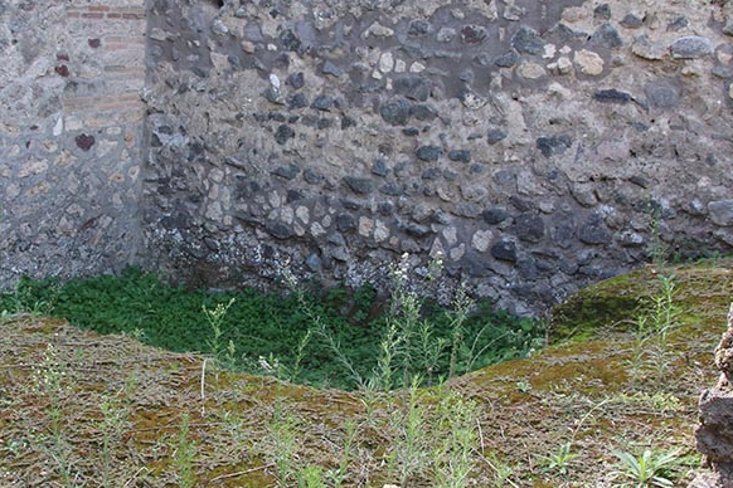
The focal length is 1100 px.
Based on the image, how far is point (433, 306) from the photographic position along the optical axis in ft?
19.8

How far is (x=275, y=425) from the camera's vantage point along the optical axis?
11.3 ft

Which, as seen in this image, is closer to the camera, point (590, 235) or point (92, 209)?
point (590, 235)

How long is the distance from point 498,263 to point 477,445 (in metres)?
2.58

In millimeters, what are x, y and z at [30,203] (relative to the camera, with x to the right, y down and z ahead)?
(-2064, -251, 6603)

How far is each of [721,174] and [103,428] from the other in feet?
10.7

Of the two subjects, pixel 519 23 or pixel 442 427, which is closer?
pixel 442 427

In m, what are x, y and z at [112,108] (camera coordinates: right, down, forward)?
(-1.64, -0.88, 6.98)

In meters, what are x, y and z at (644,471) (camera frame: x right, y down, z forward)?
(0.76, 0.62, 3.09)

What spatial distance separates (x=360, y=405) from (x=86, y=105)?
383 cm

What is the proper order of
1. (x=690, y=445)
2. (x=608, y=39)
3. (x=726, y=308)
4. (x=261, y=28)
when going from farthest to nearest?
1. (x=261, y=28)
2. (x=608, y=39)
3. (x=726, y=308)
4. (x=690, y=445)

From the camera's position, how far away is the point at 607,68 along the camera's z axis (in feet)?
17.9

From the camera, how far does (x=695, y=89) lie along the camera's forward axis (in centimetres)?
530

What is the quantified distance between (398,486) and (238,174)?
13.0 ft

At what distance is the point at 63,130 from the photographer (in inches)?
264

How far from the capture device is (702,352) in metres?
3.89

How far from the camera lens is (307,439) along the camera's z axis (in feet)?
11.2

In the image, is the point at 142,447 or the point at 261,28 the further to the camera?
the point at 261,28

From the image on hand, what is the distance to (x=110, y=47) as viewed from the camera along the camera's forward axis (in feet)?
22.6

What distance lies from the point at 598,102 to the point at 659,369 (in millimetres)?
2050

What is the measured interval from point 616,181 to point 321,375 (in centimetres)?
175

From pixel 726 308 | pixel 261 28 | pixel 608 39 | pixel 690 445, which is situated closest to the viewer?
pixel 690 445

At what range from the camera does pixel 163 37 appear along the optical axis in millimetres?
6993
